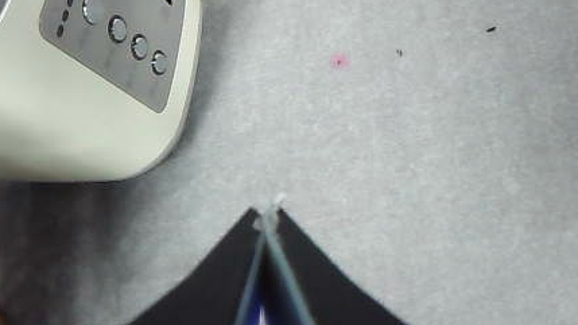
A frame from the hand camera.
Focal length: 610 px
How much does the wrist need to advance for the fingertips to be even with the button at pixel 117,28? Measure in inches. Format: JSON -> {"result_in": 7.0}
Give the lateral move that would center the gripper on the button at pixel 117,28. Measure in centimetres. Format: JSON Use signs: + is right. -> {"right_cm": -7.8}
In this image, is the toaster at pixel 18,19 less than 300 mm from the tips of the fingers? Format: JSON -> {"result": true}
